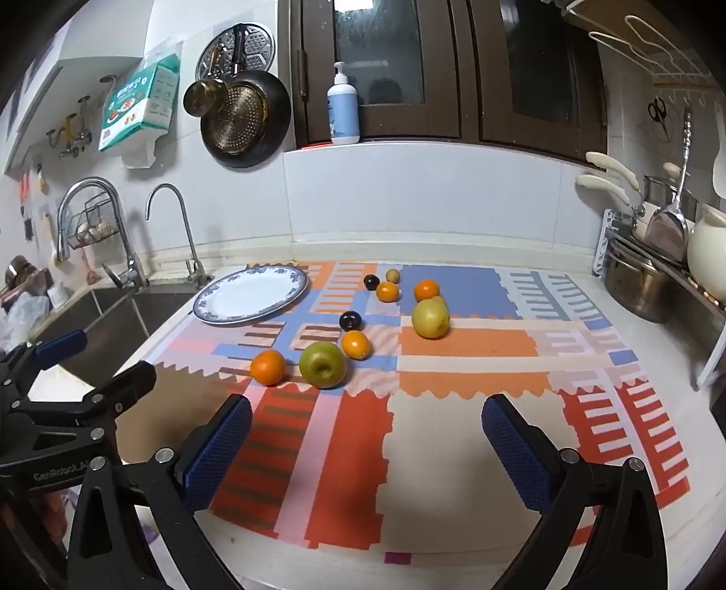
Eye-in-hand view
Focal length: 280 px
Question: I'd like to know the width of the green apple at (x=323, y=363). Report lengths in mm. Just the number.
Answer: 50

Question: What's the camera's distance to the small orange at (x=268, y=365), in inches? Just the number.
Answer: 11.2

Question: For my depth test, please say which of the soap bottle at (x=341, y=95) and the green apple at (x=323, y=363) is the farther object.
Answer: soap bottle

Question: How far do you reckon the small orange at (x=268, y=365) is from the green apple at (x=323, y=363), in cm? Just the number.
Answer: 6.4

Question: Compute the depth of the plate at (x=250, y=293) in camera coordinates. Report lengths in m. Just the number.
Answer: 0.487

